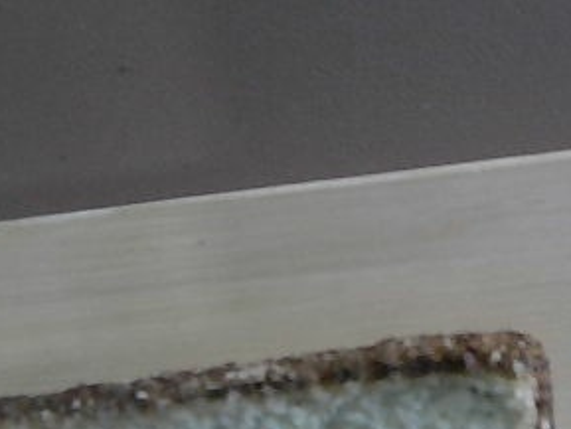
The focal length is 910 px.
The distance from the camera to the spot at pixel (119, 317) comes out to 174 mm.
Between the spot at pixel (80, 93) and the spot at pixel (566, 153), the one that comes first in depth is the spot at pixel (566, 153).
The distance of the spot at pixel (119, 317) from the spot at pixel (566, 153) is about 87 mm.
